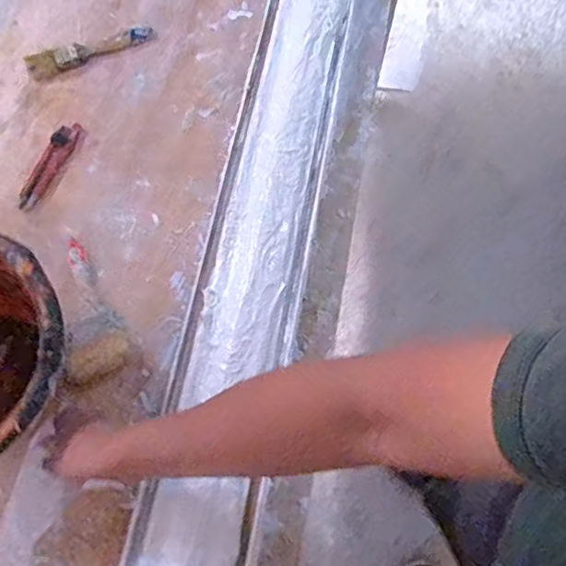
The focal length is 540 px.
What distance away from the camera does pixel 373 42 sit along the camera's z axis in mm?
849

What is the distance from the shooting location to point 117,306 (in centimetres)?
67.9

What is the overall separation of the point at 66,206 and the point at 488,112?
4.876 ft

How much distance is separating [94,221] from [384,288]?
3.204 ft

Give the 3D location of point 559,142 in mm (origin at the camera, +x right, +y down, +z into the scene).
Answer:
(889, -453, 1730)

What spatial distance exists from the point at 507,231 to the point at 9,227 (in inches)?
54.32

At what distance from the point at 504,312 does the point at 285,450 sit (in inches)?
50.08

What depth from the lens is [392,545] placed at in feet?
4.45

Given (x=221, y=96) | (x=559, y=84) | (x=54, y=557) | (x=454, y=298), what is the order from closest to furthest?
1. (x=54, y=557)
2. (x=221, y=96)
3. (x=454, y=298)
4. (x=559, y=84)

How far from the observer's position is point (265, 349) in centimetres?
60.6

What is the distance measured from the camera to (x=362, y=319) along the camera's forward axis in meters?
1.51

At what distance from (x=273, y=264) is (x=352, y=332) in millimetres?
895

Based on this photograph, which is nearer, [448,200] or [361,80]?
[361,80]

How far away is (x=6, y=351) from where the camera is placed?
0.70 metres

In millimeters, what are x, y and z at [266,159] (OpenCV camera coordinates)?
(-21, -160, 698)

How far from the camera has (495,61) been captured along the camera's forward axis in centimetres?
182.8

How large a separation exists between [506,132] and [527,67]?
0.29 metres

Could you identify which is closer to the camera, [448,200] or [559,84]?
[448,200]

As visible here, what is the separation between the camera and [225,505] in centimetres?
54.6

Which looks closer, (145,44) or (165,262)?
(165,262)

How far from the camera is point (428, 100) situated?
5.739ft

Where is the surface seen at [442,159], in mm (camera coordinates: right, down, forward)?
(504, -390, 1703)

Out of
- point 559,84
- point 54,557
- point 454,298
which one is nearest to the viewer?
point 54,557
